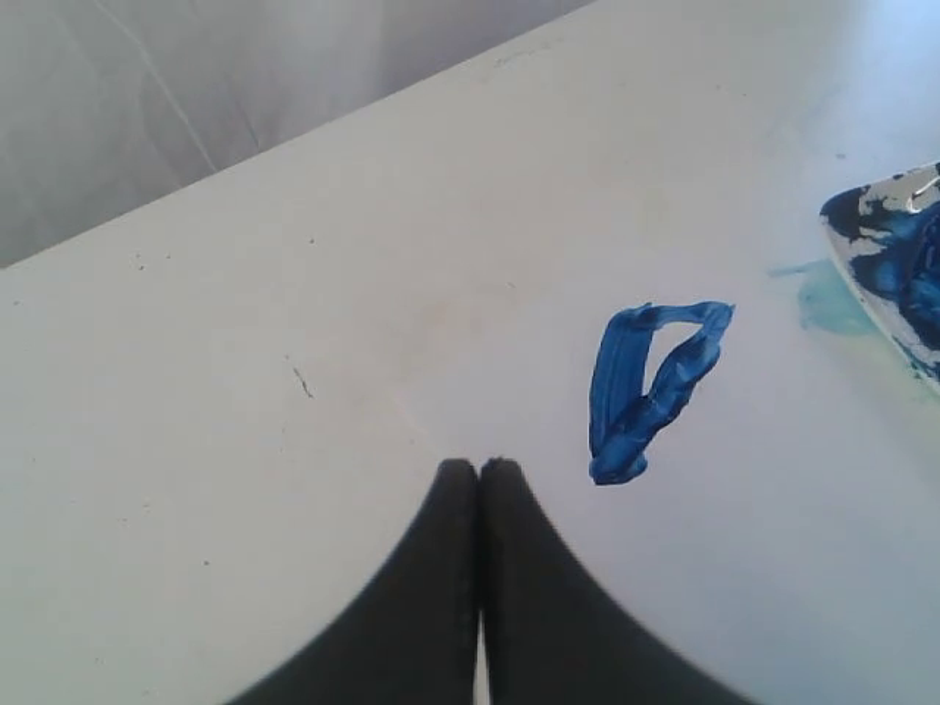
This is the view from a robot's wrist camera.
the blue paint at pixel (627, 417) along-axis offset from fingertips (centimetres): 24.6
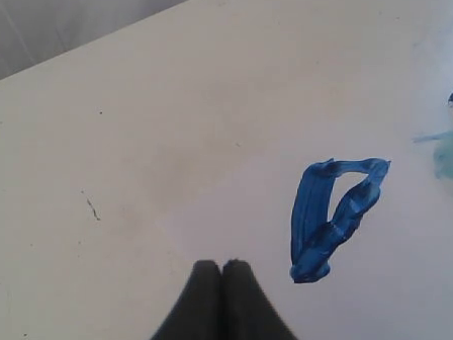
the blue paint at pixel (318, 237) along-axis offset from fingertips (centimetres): 24.5
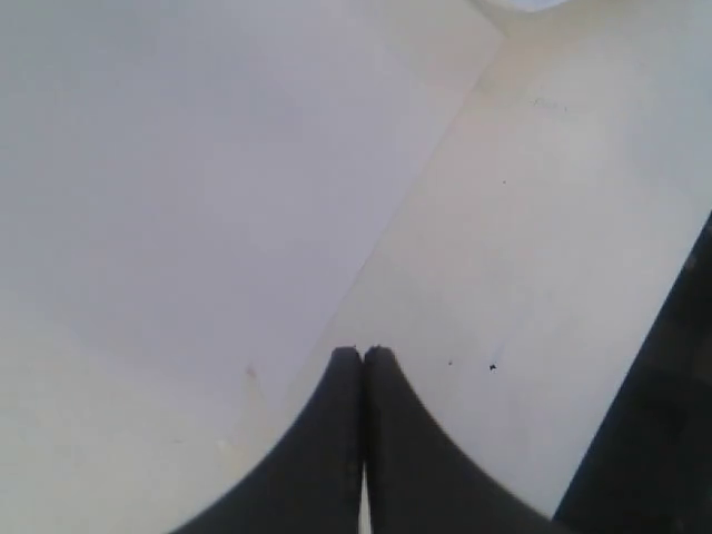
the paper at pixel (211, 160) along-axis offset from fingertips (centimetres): 9.4
